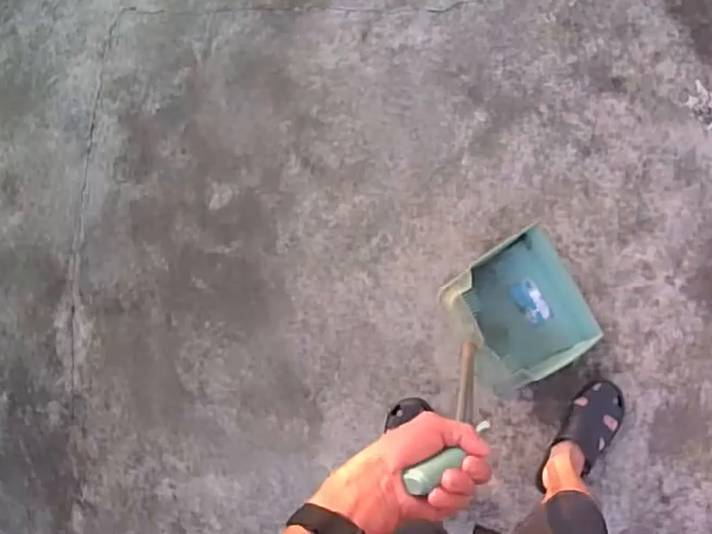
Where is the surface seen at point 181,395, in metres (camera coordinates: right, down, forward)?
(-0.379, 0.260, 1.358)

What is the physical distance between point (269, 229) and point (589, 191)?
61.8cm

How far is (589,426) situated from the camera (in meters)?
1.094

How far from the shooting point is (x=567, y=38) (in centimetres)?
116.7

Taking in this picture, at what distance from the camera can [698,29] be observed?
3.579 feet

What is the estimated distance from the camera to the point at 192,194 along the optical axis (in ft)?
4.445

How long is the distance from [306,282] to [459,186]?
1.139ft

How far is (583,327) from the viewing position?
1.153 metres

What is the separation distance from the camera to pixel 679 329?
1.105 meters

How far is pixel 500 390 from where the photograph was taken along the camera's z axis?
1187 millimetres

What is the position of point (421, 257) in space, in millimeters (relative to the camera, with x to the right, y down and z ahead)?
(123, -18, 1240)

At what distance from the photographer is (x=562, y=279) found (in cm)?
115.4

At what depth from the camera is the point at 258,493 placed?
1.327 meters

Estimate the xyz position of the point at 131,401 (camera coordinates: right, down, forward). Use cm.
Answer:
(-50.7, 28.0, 139.0)
